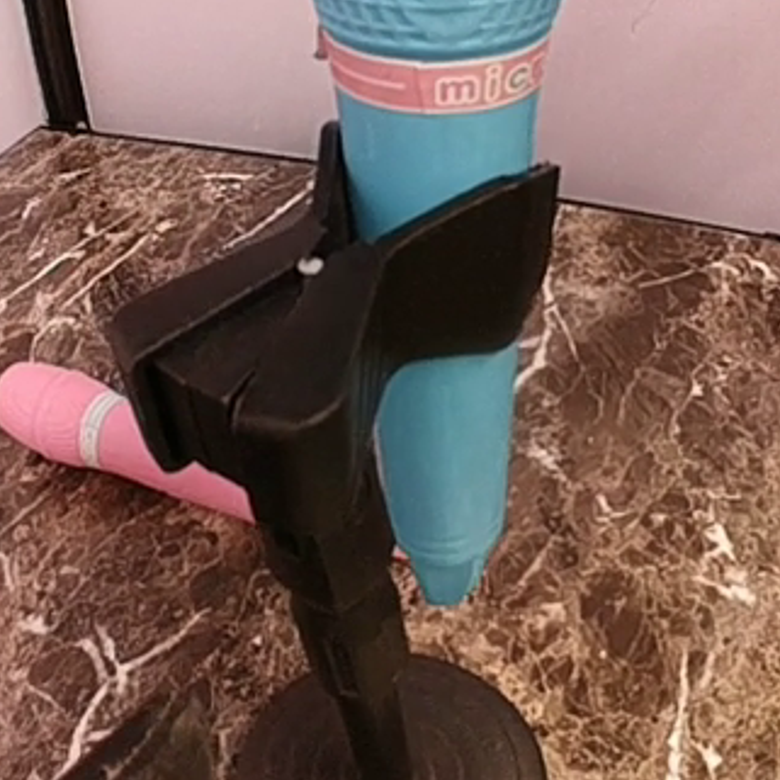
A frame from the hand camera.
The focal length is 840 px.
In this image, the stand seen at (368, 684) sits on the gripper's left.
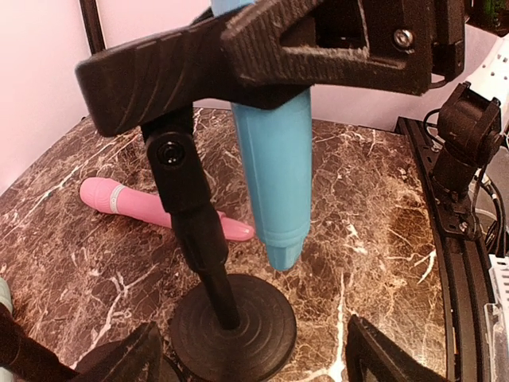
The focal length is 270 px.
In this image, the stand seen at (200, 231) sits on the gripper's left.
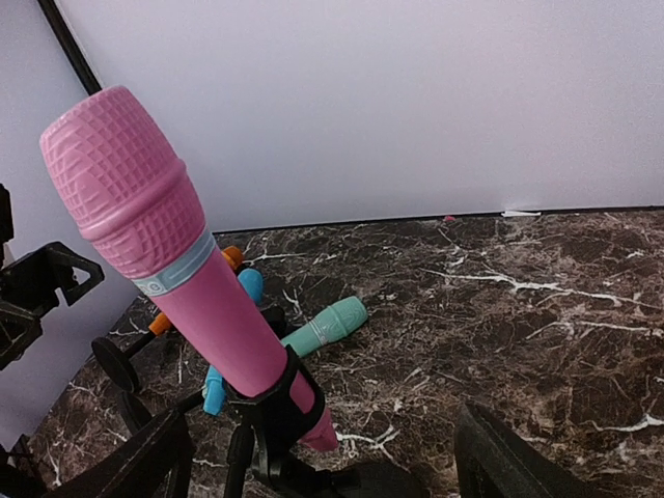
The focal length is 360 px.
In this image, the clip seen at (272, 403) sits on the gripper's left.
